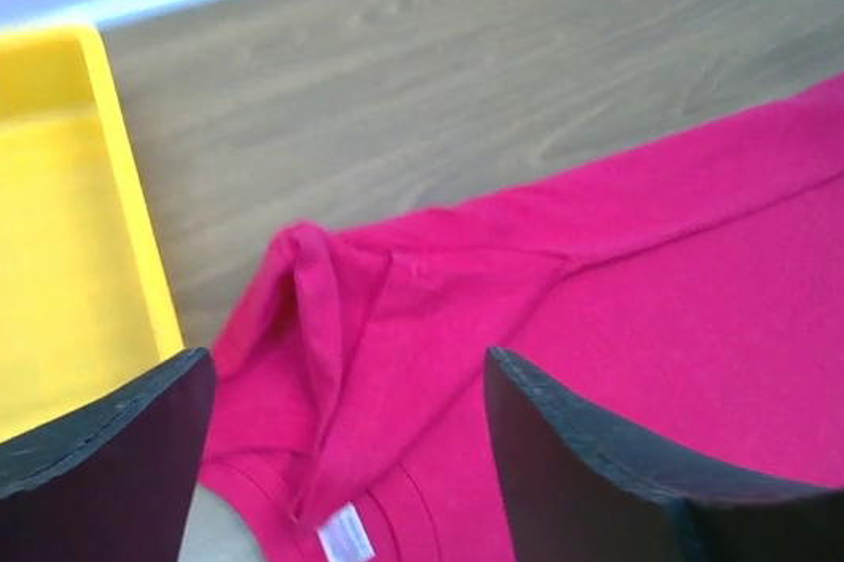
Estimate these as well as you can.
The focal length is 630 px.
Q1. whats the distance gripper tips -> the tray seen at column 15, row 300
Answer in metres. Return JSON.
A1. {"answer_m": 0.279}

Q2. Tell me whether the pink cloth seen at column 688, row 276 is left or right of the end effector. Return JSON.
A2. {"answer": "right"}

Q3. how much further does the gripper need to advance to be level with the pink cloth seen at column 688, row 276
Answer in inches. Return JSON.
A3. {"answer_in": 7.0}

